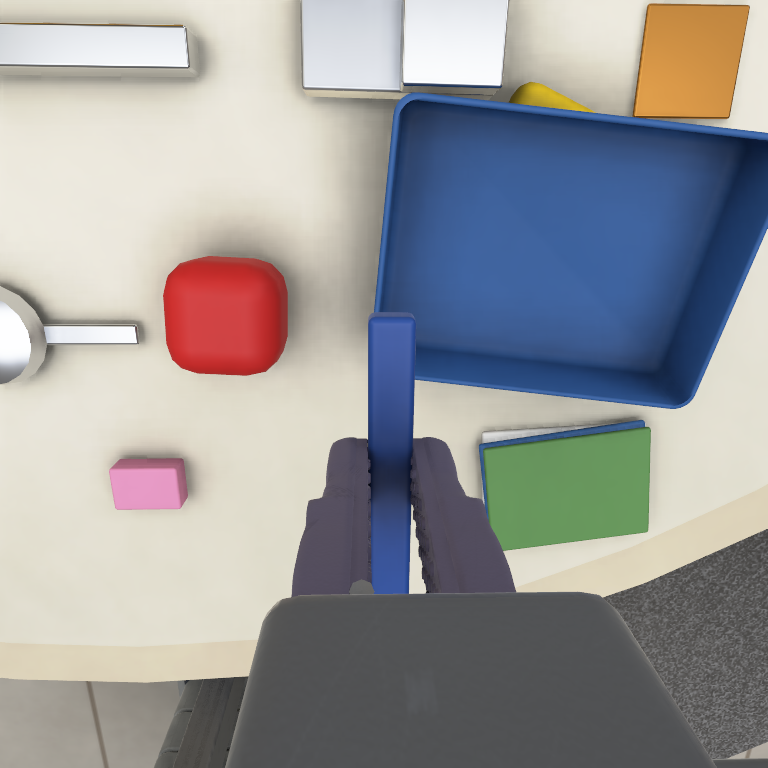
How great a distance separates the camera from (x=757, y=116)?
1.003 feet

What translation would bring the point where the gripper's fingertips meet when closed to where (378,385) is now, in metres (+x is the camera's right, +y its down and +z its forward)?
(-0.003, -0.024, -0.018)

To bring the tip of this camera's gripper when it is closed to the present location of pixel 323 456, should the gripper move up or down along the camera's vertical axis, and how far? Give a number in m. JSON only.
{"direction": "down", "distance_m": 0.025}

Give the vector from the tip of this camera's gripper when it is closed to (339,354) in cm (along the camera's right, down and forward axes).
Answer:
(-3.0, -4.3, 17.5)

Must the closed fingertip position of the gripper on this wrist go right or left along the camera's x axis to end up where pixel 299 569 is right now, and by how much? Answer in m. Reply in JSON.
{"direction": "left", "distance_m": 0.018}

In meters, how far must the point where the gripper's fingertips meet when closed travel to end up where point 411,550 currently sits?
0.242

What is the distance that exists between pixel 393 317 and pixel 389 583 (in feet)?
0.274

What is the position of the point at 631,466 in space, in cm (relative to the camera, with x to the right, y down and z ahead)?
(16.4, 5.5, 35.9)

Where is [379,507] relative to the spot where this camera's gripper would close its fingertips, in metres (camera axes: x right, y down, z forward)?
(-0.003, 0.012, -0.006)

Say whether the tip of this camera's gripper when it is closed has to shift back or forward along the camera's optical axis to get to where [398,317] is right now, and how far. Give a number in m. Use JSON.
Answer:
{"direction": "back", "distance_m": 0.022}

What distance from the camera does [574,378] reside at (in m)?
0.317

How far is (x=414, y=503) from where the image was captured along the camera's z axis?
0.146 meters

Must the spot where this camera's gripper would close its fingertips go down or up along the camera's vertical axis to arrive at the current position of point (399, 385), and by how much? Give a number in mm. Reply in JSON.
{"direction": "up", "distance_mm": 24}

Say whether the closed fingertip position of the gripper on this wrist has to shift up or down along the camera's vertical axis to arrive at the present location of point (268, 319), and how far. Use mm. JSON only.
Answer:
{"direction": "up", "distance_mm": 58}

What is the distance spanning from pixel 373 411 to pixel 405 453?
0.052 ft

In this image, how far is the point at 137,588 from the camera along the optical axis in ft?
1.287

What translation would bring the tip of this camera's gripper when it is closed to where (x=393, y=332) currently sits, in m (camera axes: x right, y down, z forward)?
(0.001, -0.038, -0.023)

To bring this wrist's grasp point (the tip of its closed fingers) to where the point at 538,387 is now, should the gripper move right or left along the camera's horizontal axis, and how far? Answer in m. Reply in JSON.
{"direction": "right", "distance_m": 0.085}

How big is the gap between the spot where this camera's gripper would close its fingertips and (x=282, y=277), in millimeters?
171
